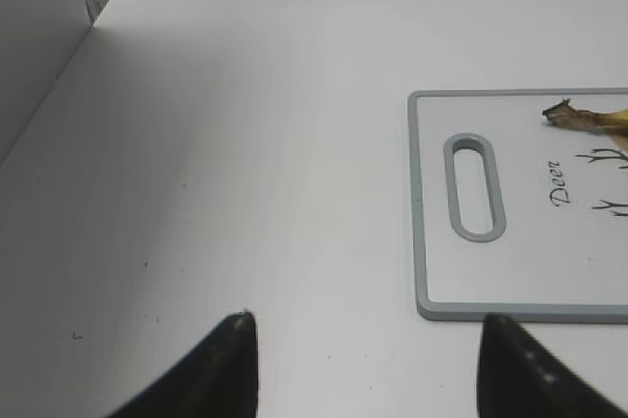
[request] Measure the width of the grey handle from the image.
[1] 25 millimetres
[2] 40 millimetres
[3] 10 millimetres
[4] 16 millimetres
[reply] [2] 40 millimetres
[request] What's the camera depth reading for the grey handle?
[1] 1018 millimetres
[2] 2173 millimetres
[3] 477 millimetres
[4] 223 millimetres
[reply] [3] 477 millimetres
